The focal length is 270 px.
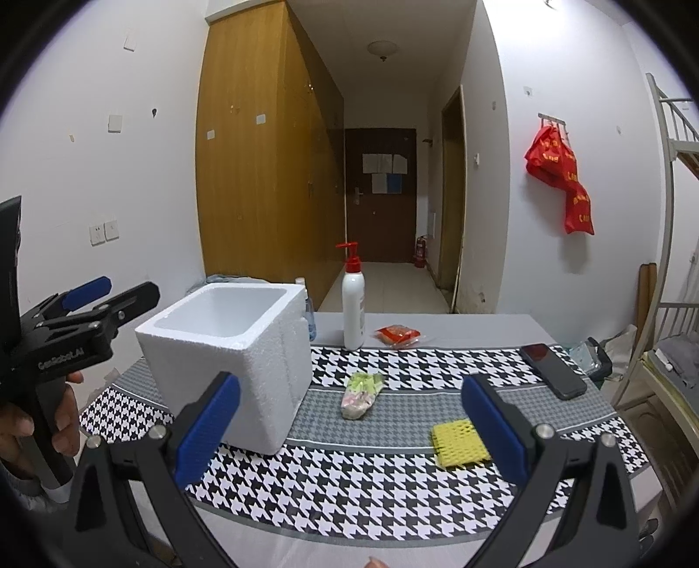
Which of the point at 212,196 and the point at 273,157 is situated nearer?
the point at 273,157

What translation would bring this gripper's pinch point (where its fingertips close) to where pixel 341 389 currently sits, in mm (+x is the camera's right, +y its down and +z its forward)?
(-15, 109, 274)

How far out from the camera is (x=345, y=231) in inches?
156.56

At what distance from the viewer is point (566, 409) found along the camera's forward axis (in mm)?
294

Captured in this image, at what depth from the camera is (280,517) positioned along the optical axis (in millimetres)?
199

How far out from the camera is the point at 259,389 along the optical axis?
24.0 cm

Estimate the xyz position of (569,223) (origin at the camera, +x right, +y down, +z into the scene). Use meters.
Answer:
(1.211, -0.406, 1.063)

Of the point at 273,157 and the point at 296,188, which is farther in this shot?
the point at 296,188

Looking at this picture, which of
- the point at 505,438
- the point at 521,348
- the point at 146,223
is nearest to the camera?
the point at 505,438

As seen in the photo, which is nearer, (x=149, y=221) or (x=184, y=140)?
(x=149, y=221)

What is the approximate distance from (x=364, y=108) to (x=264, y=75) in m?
2.669

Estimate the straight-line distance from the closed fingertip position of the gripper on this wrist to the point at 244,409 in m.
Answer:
0.181

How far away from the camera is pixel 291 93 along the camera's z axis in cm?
137.8

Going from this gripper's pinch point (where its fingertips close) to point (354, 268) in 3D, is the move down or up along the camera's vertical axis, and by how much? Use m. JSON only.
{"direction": "up", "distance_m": 0.087}

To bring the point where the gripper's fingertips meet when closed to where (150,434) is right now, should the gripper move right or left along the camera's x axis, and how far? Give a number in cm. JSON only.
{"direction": "left", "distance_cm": 6.5}

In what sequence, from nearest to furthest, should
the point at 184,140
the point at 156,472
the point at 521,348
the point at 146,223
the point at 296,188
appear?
the point at 156,472 < the point at 521,348 < the point at 146,223 < the point at 184,140 < the point at 296,188

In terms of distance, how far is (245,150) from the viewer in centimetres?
132.1

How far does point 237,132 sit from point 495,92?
154.5cm

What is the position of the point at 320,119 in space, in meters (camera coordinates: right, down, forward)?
(-0.286, -1.685, 2.126)

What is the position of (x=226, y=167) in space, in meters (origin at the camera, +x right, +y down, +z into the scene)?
(-0.756, -0.788, 1.370)

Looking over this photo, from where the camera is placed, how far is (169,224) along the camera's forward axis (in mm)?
1240

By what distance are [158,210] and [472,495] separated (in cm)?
165.3

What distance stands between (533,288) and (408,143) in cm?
301.6

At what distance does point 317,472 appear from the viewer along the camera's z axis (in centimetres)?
26.0

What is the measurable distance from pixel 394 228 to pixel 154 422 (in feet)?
12.757

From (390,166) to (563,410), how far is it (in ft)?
12.655

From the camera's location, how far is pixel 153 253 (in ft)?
3.740
